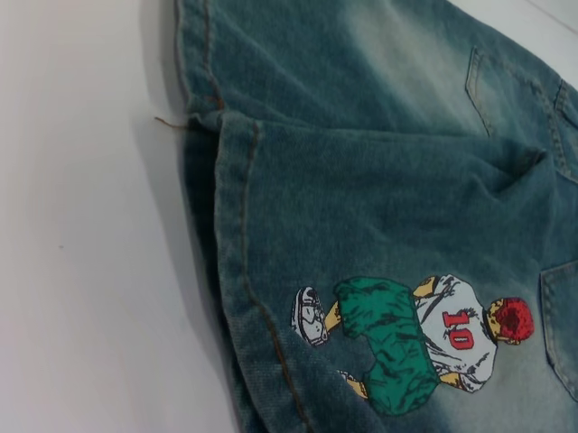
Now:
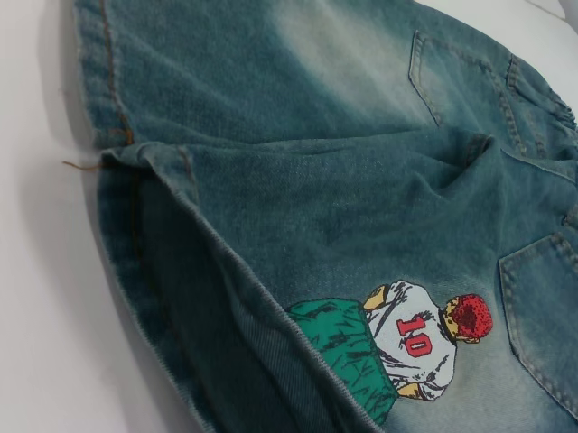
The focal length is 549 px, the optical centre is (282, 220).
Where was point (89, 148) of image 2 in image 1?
[182, 110]
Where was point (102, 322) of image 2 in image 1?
[185, 267]
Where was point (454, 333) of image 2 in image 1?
[496, 333]
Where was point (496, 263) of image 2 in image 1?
[538, 275]
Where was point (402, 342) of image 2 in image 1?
[446, 333]
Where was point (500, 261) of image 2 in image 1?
[542, 273]
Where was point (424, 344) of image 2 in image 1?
[467, 339]
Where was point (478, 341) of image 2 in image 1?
[518, 343]
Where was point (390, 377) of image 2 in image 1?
[433, 363]
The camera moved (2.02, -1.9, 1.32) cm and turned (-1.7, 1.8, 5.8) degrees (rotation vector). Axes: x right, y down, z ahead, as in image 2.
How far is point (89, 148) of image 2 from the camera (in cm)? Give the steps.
Match in image 1: (182, 110)
Lens distortion: small
Without the rotation = (182, 110) rotated by (1.7, -1.8, -5.8) degrees = (152, 104)
Shift in x = 152 - 89 = 63 px
Pixels from centre = 152 - 282 = -130 px
Depth = (focal length × move right - pixels from centre × move ahead) / shift = (549 × 2.02 - (-130) × 1.32) / 63 = (1108.98 - (-171.6)) / 63 = 1280.58 / 63 = 20.3 cm
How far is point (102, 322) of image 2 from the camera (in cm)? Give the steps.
Match in image 1: (185, 267)
Lens distortion: small
Without the rotation = (185, 267) rotated by (1.7, -1.8, -5.8) degrees = (172, 261)
Shift in x = 172 - 102 = 70 px
Pixels from centre = 172 - 282 = -110 px
Depth = (focal length × move right - pixels from centre × move ahead) / shift = (549 × 2.02 - (-110) × 1.32) / 70 = (1108.98 - (-145.2)) / 70 = 1254.18 / 70 = 17.9 cm
